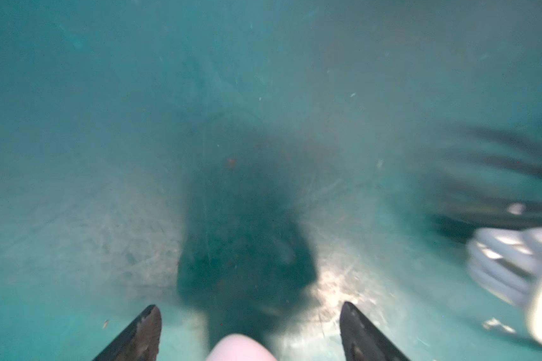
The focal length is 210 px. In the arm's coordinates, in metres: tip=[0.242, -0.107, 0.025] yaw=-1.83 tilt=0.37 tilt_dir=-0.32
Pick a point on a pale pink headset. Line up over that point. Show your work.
Pale pink headset: pixel (241, 347)
Spot straight below the gripper: (248, 288)
Offset right in the image ≈ -0.004 m
Offset up in the image ≈ -0.029 m
Image right, in the arm's axes = (cos(yaw), sin(yaw)) = (cos(-1.83), sin(-1.83)) = (-0.256, -0.967)
Image up, in the arm's axes = (-sin(yaw), cos(yaw)) = (0.967, -0.256)
Move = offset right · image right + offset up · image up = -0.004 · (-0.256, -0.967) + (-0.029) · (0.967, -0.256) = (-0.027, 0.011) m
Goal = tip + move = (0.242, -0.107) + (-0.027, 0.011) = (0.215, -0.096) m
Length of the move = √((-0.027)² + 0.011²) = 0.029 m
Lined up already (within 0.02 m)? 0.029 ≥ 0.02, so no
